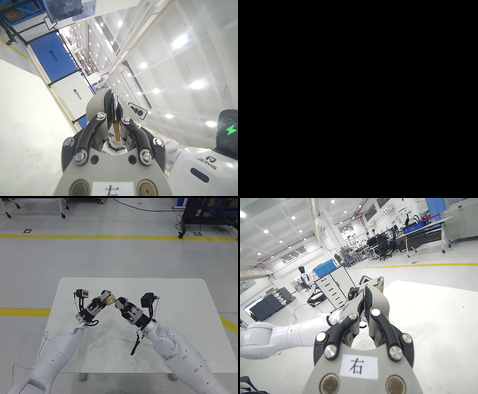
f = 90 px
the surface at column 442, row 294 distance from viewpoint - 0.364 m
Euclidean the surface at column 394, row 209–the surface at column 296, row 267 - 7.799 m
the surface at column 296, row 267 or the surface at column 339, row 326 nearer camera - The surface at column 339, row 326
